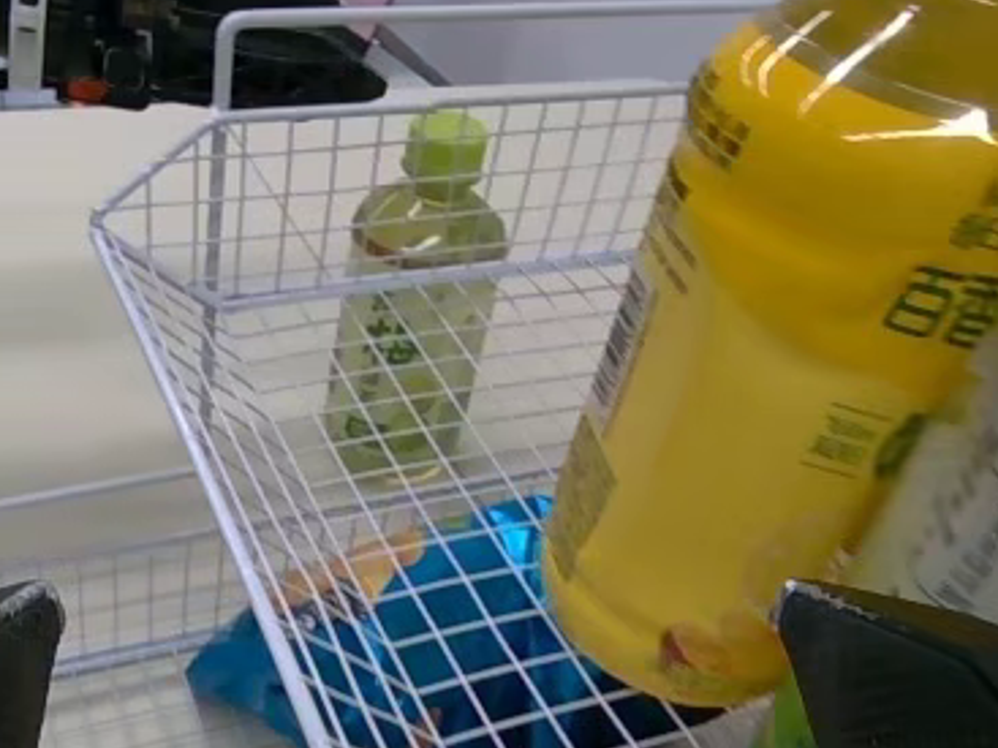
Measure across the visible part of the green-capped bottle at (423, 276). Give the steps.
True span ≈ 14.8 cm
Edges: (395, 474), (448, 110)
Span in the image = √((448 − 395)² + (474 − 110)²) = 368 px
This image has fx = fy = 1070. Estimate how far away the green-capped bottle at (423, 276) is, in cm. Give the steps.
Distance = focal length × true span / span in the image = 1070 × 14.8 / 368 = 43.0 cm
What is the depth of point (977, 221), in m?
0.136
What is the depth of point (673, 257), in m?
0.169
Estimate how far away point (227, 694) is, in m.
0.331
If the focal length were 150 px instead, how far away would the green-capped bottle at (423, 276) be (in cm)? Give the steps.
Distance = focal length × true span / span in the image = 150 × 14.8 / 368 = 6.0 cm
